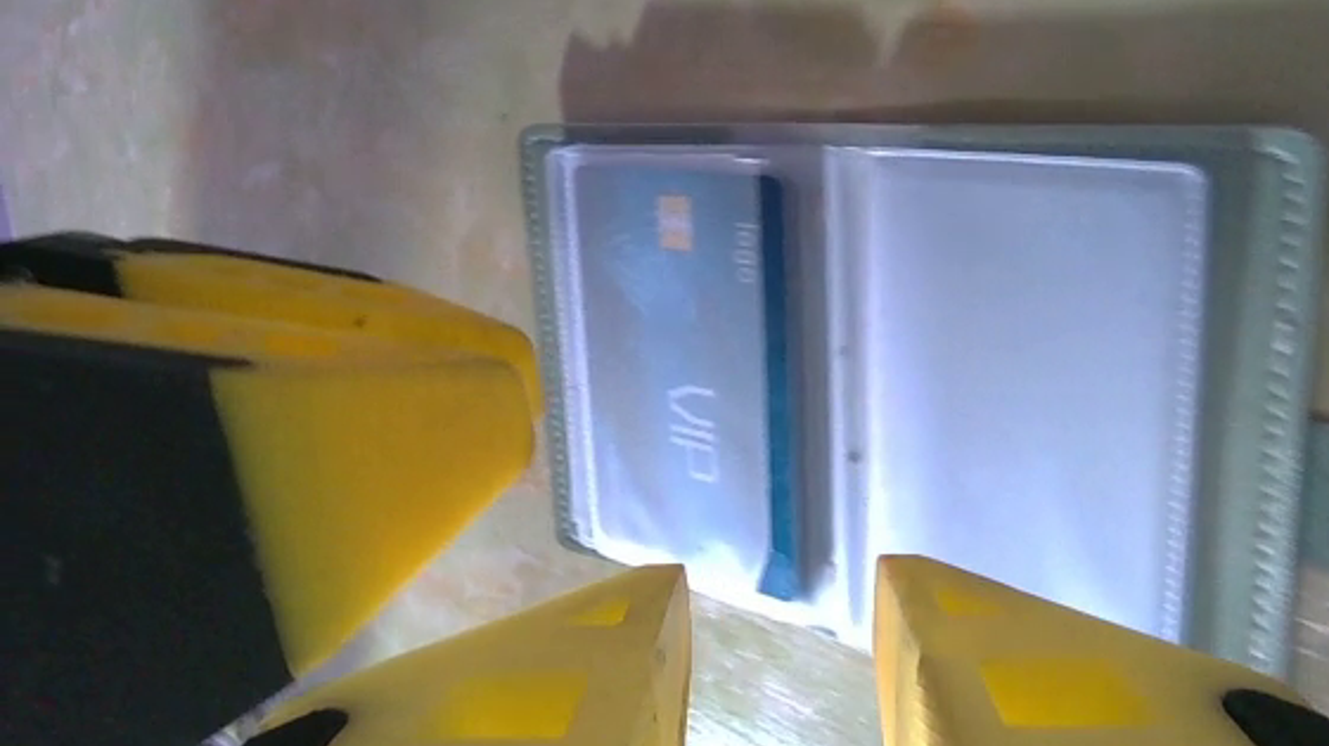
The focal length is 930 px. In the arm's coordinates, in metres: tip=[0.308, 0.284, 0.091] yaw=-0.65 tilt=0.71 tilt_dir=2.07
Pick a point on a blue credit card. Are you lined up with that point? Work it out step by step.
Blue credit card: at (688, 361)
Where the gripper would land if lowered straight down: (1045, 413)
Offset right in the image: about -0.072 m
Offset up in the image: about -0.002 m
Image right, in the arm's axes = (cos(yaw), sin(yaw)) = (cos(-0.65), sin(-0.65)) = (0.796, -0.605)
Image up, in the arm's axes = (-sin(yaw), cos(yaw)) = (0.605, 0.796)
Move = offset right * image right + offset up * image up = -0.072 * (0.796, -0.605) + (-0.002) * (0.605, 0.796) = (-0.059, 0.042) m
Target = tip + move = (0.308, 0.284) + (-0.059, 0.042) = (0.249, 0.326) m
Length of the move = sqrt((-0.059)^2 + 0.042^2) = 0.072 m
Lined up (within 0.02 m)? 0.072 >= 0.02, so no
